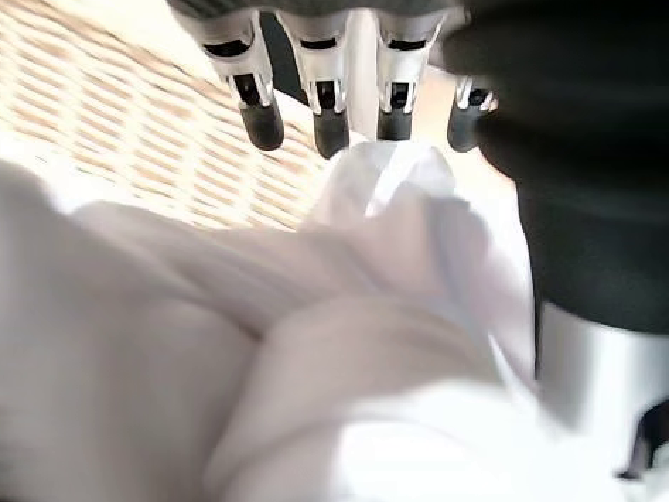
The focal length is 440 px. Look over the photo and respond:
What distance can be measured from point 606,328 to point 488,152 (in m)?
0.030

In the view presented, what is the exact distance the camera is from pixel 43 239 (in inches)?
4.47

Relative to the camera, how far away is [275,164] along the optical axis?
0.206 meters

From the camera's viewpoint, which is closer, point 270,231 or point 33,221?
point 33,221

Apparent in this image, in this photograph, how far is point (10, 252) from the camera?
11.5cm

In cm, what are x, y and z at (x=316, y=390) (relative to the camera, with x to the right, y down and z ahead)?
(-0.5, 3.6, 11.0)

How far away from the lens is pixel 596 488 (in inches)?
2.91

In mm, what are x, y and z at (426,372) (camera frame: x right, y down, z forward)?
(22, 29, 104)

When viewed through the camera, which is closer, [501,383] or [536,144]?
[536,144]

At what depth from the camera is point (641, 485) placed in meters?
0.092

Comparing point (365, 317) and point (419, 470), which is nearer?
point (419, 470)

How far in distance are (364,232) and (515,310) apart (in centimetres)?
6.7

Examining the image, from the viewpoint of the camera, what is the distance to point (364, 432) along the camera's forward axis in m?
0.098

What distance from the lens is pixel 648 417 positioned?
65 millimetres

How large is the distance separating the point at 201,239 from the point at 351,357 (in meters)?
0.057

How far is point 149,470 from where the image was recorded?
0.116 m

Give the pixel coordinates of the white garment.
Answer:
(344,400)

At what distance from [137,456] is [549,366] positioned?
0.110 meters
